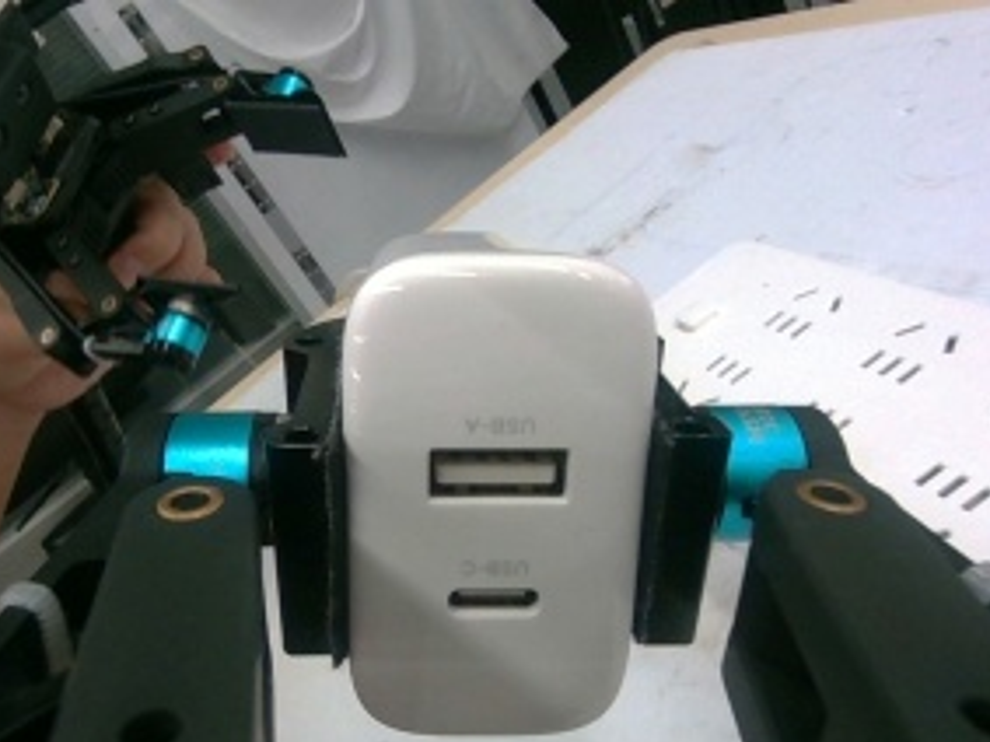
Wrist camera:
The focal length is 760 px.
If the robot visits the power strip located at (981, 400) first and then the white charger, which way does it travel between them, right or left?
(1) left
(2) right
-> (1) left
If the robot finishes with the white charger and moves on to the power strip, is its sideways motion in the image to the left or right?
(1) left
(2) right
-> (2) right
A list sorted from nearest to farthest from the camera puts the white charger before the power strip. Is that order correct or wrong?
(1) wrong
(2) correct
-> (2) correct
